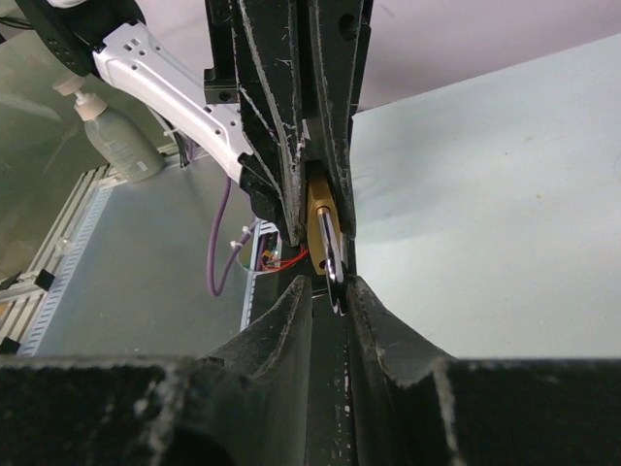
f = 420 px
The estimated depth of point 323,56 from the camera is 153 mm.
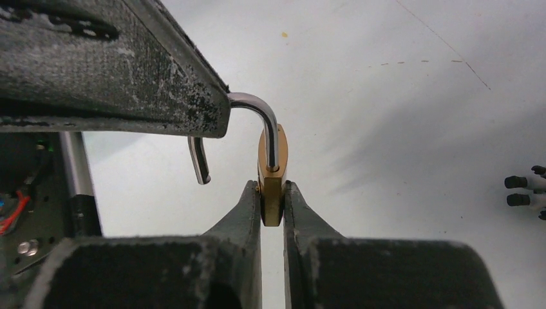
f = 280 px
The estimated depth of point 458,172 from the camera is 169 mm.
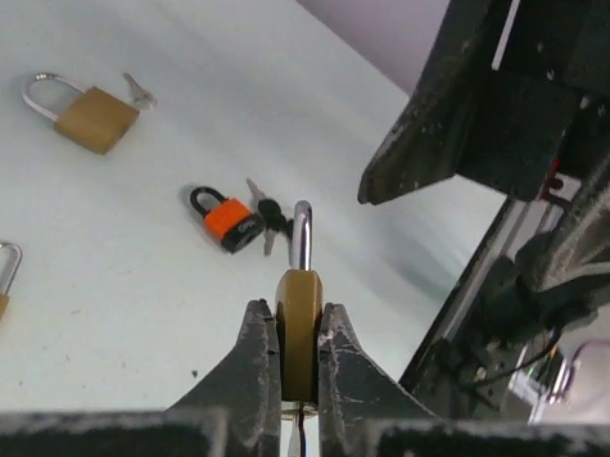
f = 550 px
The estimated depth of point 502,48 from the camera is 267 mm.
